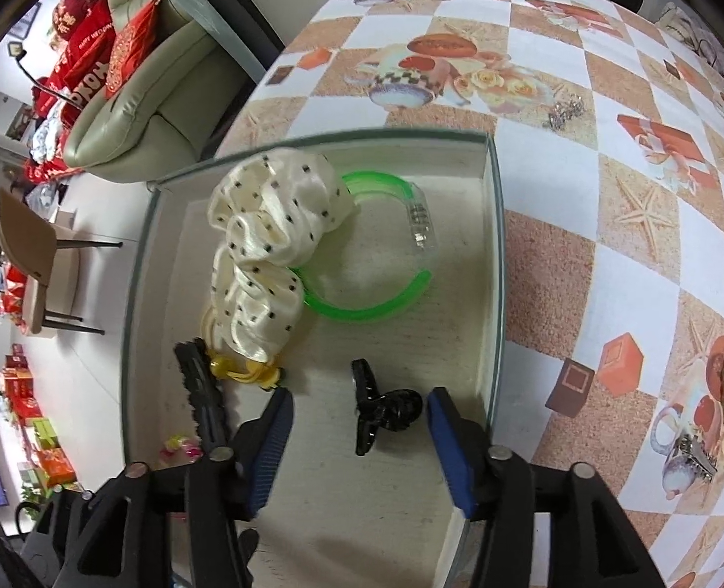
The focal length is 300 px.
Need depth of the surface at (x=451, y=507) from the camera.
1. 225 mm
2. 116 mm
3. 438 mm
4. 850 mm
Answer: 2.
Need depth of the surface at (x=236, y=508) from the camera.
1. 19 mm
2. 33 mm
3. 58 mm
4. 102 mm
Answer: 3.
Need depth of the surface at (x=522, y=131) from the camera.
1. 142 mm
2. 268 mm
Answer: 1.
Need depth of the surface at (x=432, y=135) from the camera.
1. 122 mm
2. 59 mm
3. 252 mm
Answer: 1.
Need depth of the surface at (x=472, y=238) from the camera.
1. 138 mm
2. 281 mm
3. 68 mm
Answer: 1.
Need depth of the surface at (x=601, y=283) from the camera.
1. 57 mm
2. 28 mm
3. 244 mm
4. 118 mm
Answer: 4.
